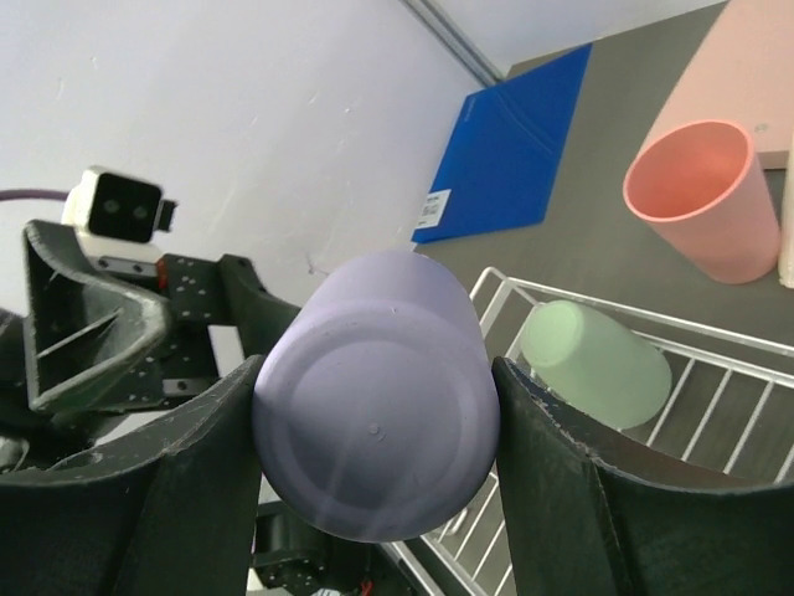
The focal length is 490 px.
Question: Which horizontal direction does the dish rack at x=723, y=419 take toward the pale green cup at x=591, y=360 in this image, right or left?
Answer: left

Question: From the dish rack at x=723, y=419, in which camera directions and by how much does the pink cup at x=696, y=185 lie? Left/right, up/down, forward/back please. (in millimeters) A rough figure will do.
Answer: left by 8, up by 186, forward by 22

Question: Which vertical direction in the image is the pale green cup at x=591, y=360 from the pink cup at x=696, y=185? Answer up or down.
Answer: down

